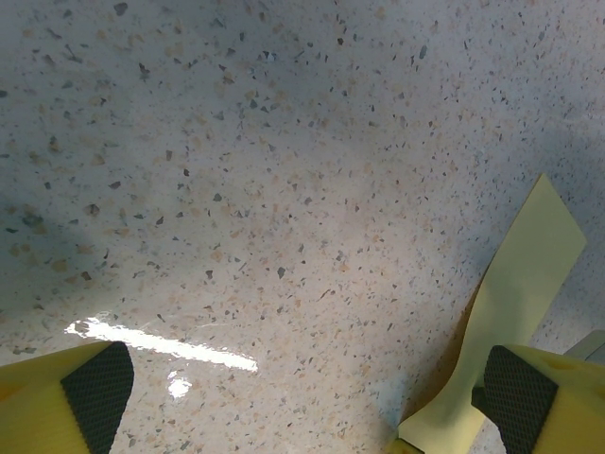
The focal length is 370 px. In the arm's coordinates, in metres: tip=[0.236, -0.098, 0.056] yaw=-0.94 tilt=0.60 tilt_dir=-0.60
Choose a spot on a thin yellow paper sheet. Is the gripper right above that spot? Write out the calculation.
Thin yellow paper sheet: at (543, 245)
Where the gripper would land: (236, 290)
Gap right in the picture ≈ 0.212 m
Gap up in the picture ≈ -0.022 m (measured parallel to the ground, though from here the point appears above the landing spot)
Picture right, in the arm's axes = (cos(yaw), sin(yaw)) = (cos(-0.94), sin(-0.94)) = (0.590, -0.808)
Picture up, in the arm's axes = (-sin(yaw), cos(yaw)) = (0.808, 0.590)
Move = gap right * picture right + gap up * picture up = 0.212 * (0.590, -0.808) + (-0.022) * (0.808, 0.590) = (0.107, -0.184) m
Target = tip + move = (0.236, -0.098) + (0.107, -0.184) = (0.343, -0.282) m
Distance to move = sqrt(0.107^2 + (-0.184)^2) = 0.213 m
Lined up (within 0.02 m)? 0.213 >= 0.02, so no
